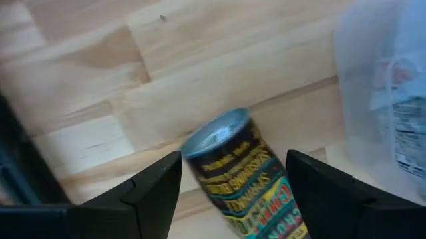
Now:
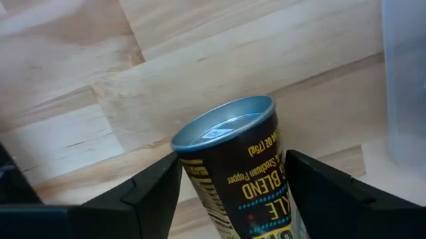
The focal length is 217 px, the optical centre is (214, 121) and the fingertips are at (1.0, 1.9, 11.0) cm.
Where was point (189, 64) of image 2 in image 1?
[186, 83]
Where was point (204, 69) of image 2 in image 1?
[198, 87]
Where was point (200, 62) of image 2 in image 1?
[195, 81]
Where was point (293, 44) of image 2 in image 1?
[268, 68]
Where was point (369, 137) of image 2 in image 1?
[331, 141]
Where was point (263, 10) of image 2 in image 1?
[246, 42]
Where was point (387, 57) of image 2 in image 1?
[340, 79]
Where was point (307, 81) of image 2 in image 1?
[280, 96]
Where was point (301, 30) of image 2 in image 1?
[275, 57]
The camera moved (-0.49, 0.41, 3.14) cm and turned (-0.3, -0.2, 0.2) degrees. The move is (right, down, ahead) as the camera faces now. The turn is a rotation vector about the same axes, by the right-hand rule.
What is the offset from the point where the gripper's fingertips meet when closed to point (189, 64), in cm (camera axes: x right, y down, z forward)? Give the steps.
Match in image 1: (186, 83)
Lens distortion: small
Corrected for the turn = (186, 83) rotated by (0.3, 0.2, -0.2) degrees = (187, 82)
Disparity in y = 82 - 64 = 18 px
Pixels from centre = 82 - 121 = -39 px
Depth = (focal length · move down - pixels from centre · move ahead) / disparity = (217 · 0.41 - (-39) · 3.14) / 18 = (88.97 - (-122.46)) / 18 = 211.43 / 18 = 11.7 cm
Right of the camera = (x - centre x) · depth / focal length = (189 - 214) · 11.7 / 217 = -1.3 cm
Down from the camera = (y - centre y) · depth / focal length = (64 - 121) · 11.7 / 217 = -3.1 cm
Offset = (right, down, depth) - fingertips = (-1.3, -3.1, 11.7) - (1.0, 1.9, 11.0) = (-2.3, -5.0, 0.7) cm
Would the fingertips close on that exact spot? no
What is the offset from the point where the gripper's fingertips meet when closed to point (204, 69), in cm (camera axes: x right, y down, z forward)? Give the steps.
Match in image 1: (198, 87)
Lens distortion: small
Corrected for the turn = (198, 87) rotated by (0.3, 0.2, -0.2) degrees = (199, 86)
Disparity in y = 86 - 69 = 17 px
Pixels from centre = 86 - 121 = -35 px
Depth = (focal length · move down - pixels from centre · move ahead) / disparity = (217 · 0.41 - (-35) · 3.14) / 17 = (88.97 - (-109.9)) / 17 = 198.87 / 17 = 11.7 cm
Right of the camera = (x - centre x) · depth / focal length = (204 - 214) · 11.7 / 217 = -0.5 cm
Down from the camera = (y - centre y) · depth / focal length = (69 - 121) · 11.7 / 217 = -2.8 cm
Offset = (right, down, depth) - fingertips = (-0.5, -2.8, 11.7) - (1.0, 1.9, 11.0) = (-1.5, -4.7, 0.7) cm
Would the fingertips close on that exact spot? no
